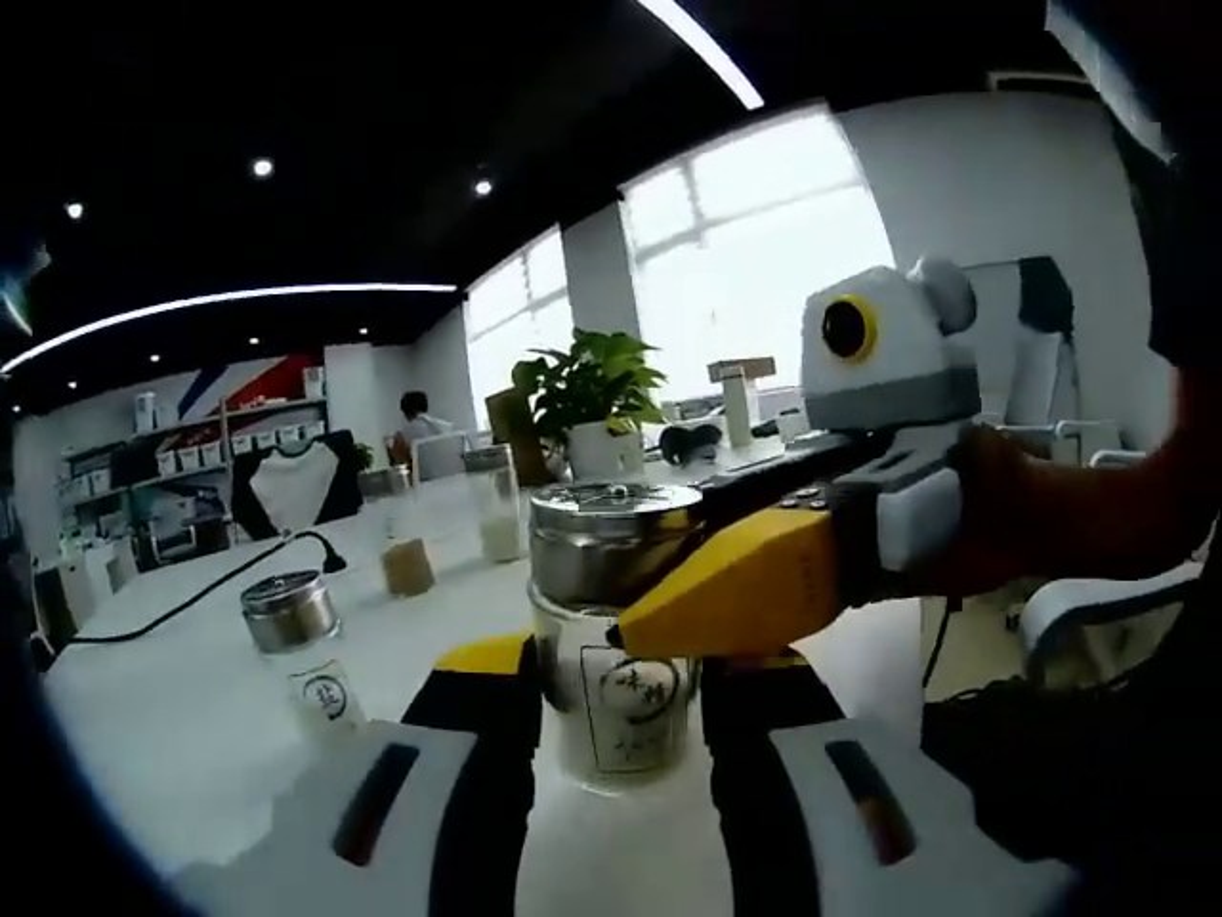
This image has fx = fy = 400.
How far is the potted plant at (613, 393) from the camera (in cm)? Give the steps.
True size ≈ 31.8 cm
Opposite edges: (539, 431), (657, 372)
Apparent size = sqrt((657 - 539)^2 + (431 - 372)^2) = 132 px
Distance from the camera = focal length * true size / apparent size = 400 * 31.8 / 132 = 96.4 cm
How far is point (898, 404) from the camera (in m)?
0.120
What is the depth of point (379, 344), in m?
4.572
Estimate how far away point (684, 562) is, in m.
0.081
